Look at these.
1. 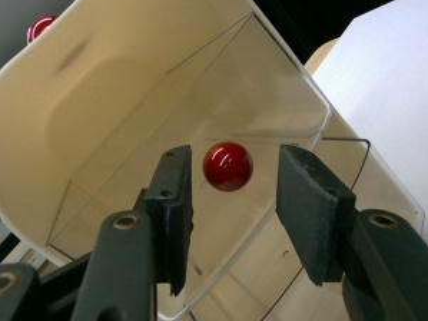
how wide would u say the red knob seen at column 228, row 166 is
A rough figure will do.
14 mm
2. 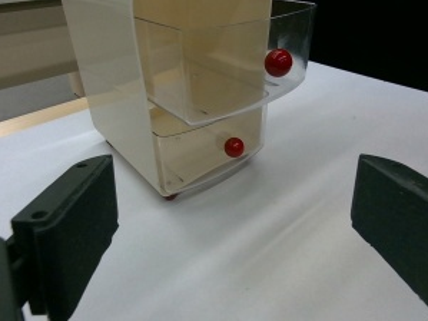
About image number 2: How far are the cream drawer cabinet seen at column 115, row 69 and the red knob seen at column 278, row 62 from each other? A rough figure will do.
129 mm
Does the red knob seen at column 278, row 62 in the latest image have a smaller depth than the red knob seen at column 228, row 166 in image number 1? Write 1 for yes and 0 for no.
0
